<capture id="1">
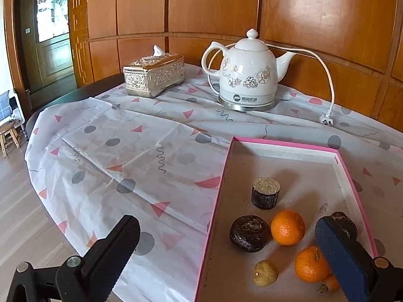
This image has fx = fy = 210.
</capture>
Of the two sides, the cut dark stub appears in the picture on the right.
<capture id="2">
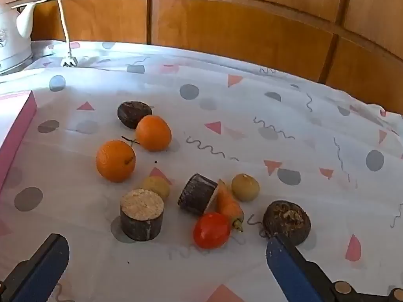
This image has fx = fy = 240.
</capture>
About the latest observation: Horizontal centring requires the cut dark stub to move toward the right.
